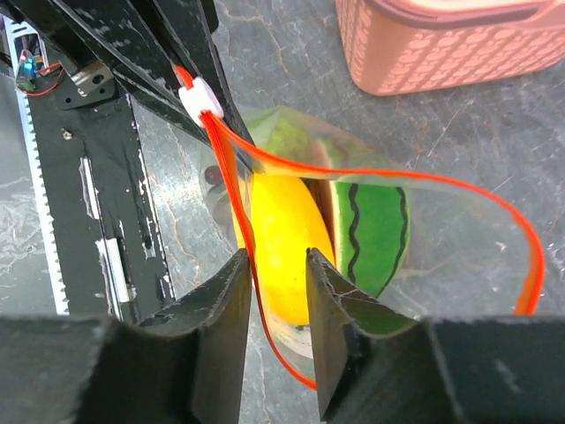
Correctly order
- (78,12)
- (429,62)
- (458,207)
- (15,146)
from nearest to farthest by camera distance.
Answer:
(78,12) < (429,62) < (458,207) < (15,146)

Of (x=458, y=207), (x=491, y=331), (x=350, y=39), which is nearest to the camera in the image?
(x=491, y=331)

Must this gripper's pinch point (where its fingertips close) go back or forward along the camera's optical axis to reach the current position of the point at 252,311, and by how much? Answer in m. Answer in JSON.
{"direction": "forward", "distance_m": 0.211}

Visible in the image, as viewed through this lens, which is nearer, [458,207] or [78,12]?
[78,12]

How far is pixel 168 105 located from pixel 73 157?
0.281m

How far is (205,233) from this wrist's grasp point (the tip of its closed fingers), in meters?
0.238

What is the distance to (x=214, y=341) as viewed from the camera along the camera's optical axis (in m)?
0.065

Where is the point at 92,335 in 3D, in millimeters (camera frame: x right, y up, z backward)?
(-18, -12, -33)

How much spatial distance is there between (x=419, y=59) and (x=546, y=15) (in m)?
0.086

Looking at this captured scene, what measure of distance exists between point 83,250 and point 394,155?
355 mm

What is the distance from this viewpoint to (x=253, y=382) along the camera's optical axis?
13.98 inches

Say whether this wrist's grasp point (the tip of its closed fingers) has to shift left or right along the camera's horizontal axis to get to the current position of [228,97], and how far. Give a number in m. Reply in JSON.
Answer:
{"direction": "left", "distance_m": 0.021}

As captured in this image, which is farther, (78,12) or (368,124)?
(368,124)

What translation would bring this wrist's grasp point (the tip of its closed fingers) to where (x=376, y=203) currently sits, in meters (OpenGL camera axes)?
(0.067, 0.023, -0.088)

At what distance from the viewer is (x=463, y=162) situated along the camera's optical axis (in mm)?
372

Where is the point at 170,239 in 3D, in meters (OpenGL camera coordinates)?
(-0.121, -0.029, -0.374)

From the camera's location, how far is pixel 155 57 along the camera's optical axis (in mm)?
126

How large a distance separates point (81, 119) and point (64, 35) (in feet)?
0.947

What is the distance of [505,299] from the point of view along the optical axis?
0.354m

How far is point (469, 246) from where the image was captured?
0.362 metres

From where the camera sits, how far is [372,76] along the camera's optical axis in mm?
334

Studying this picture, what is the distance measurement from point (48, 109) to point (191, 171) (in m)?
0.184

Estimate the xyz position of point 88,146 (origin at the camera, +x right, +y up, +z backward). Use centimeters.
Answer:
(-21.9, 7.6, -38.7)

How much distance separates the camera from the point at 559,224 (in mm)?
361

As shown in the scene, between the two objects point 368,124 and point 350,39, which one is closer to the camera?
point 350,39

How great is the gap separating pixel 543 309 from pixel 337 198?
0.285 m

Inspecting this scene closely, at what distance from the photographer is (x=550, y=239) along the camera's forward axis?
1.180ft
